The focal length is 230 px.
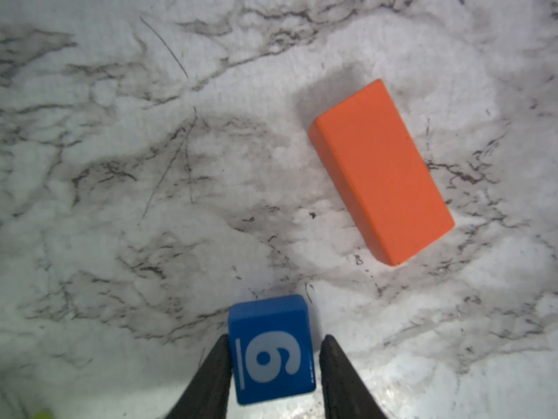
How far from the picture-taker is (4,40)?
0.09 meters

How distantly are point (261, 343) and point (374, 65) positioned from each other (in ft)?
0.38

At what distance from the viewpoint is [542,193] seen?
109 mm

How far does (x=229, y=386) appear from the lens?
0.288 feet

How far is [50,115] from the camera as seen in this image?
0.298ft

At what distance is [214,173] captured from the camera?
9.6cm

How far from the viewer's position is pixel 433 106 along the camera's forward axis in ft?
0.34

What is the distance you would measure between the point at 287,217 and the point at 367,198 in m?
0.03

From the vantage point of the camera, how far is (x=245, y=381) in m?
0.08

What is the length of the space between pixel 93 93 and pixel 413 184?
128mm

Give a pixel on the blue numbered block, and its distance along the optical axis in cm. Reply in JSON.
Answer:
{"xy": [270, 348], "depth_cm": 8.3}

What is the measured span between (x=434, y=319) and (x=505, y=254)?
0.04 meters

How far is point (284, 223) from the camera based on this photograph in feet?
0.32

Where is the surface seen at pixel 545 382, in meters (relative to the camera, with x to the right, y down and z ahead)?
(0.126, 0.076, 0.109)

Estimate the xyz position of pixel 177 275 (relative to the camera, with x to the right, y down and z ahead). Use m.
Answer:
(-0.041, 0.026, 0.095)
